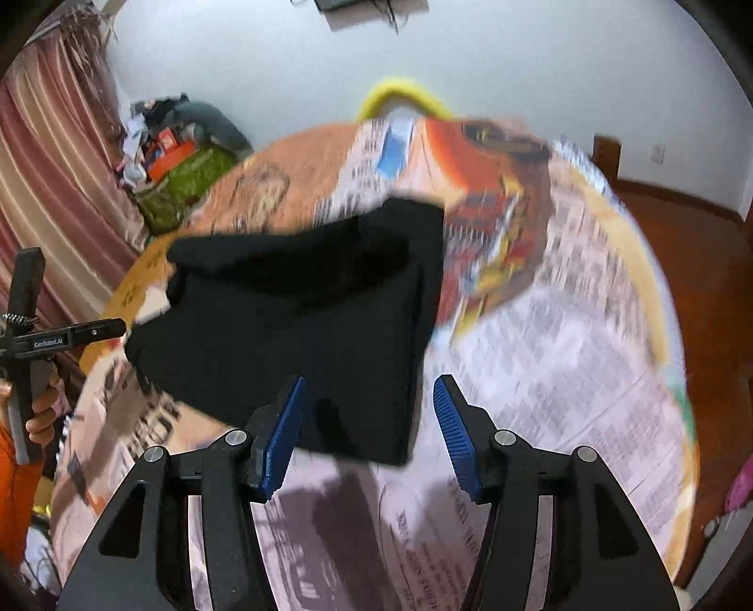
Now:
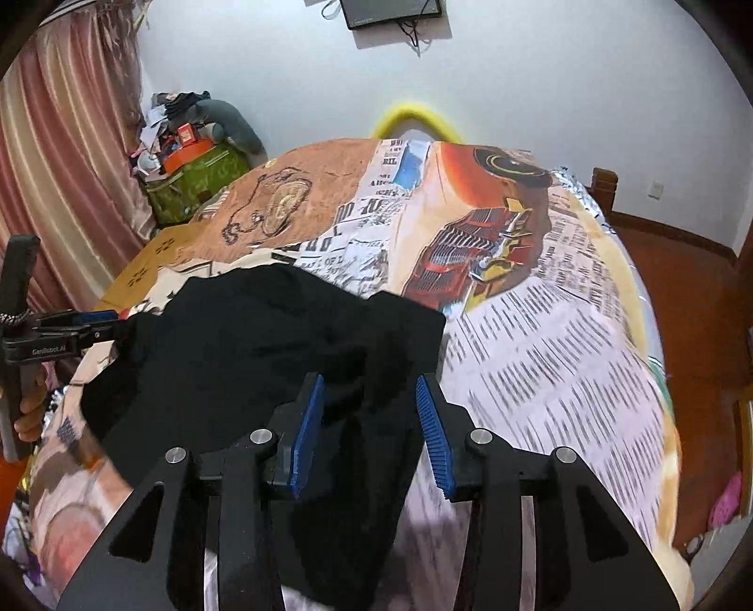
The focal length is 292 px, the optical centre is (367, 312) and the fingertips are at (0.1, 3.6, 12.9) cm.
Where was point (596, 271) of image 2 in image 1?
[610, 267]
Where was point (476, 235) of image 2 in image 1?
[469, 230]
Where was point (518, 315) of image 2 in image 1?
[519, 338]
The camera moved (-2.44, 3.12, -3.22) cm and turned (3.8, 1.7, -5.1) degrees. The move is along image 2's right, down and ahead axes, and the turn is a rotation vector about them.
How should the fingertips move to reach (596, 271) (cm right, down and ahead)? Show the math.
In image 1: (610, 267)
Lens distortion: too large to triangulate
Depth ≈ 21.0 cm
Right of the camera ≈ 21.5 cm
Down from the camera ≈ -3.8 cm
From the fingertips = (right, down, depth) − fingertips = (21.5, -3.8, 21.0) − (0.1, 3.6, 12.9) = (21.4, -7.4, 8.1) cm
Between the fingers? no
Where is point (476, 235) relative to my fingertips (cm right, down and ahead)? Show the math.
In image 1: (469, 230)
Lens distortion: small
With the camera's turn undone = (469, 230) rotated by (-3.8, -1.7, 5.1) degrees = (464, 260)
Parallax in y = 260 − 235 = 25 px
Pixels from centre = 260 − 312 = -52 px
Depth = (focal length × move down − pixels from centre × move ahead) / parallax = (292 × 3.12 − (-52) × (-3.22)) / 25 = (911.04 − 167.44) / 25 = 743.6 / 25 = 29.7 cm
Right of the camera ≈ 12.1 cm
Down from the camera ≈ -8.5 cm
From the fingertips = (right, down, depth) − fingertips = (12.1, -8.5, 29.7) − (0.1, 3.6, 12.9) = (12.0, -12.1, 16.8) cm
Between the fingers? no
